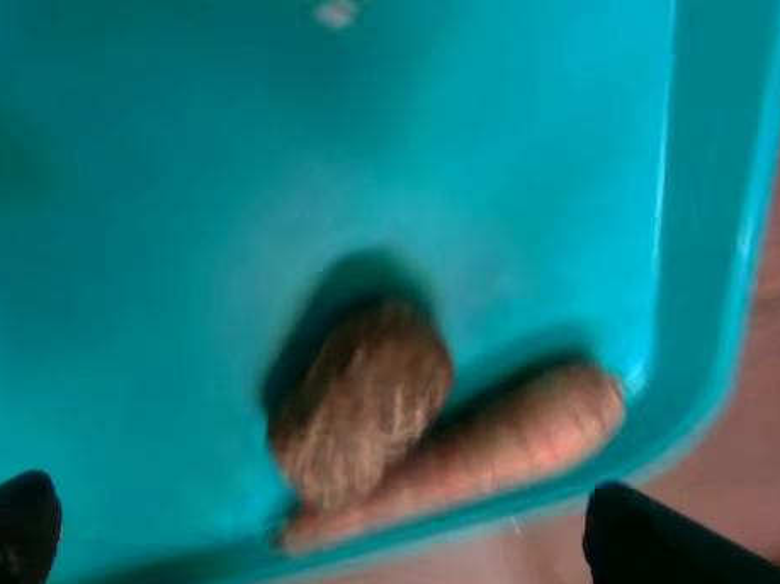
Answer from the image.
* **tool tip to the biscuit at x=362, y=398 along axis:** 4.0 cm
